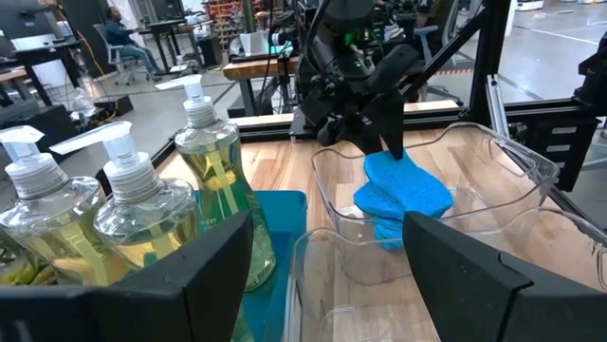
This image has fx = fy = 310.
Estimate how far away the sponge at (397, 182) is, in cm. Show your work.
True size ~ 11.6 cm
Opposite edges: (368, 155), (436, 217)
Size in the image = sqrt((436 - 368)**2 + (217 - 155)**2) = 92 px
Distance from the camera = focal length * true size / size in the image = 310 * 11.6 / 92 = 39.1 cm
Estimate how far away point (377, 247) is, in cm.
40.9
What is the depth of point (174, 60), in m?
5.640
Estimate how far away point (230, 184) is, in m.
0.316
